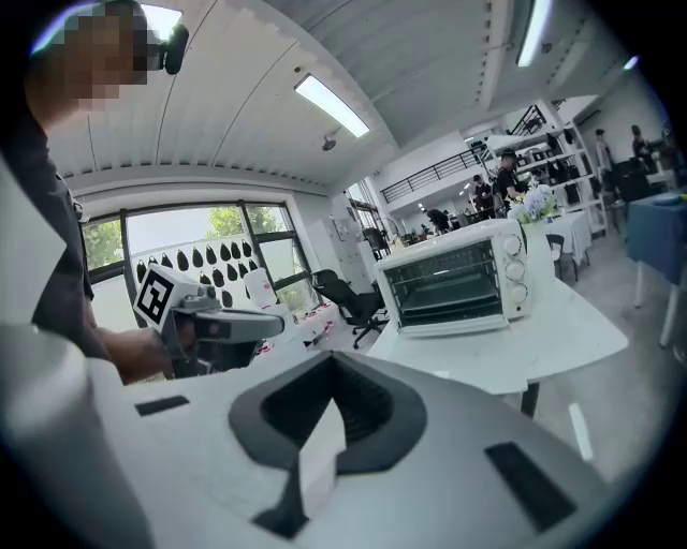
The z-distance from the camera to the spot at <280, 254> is 2.80 metres.
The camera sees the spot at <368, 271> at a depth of 3.35 metres.
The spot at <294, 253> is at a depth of 3.06 metres.
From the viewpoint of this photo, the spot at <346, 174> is 3.32 metres away.
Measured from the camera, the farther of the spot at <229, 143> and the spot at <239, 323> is the spot at <229, 143>.
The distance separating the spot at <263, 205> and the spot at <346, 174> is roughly 1.95 metres.
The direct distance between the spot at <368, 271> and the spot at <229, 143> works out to 3.14 metres.
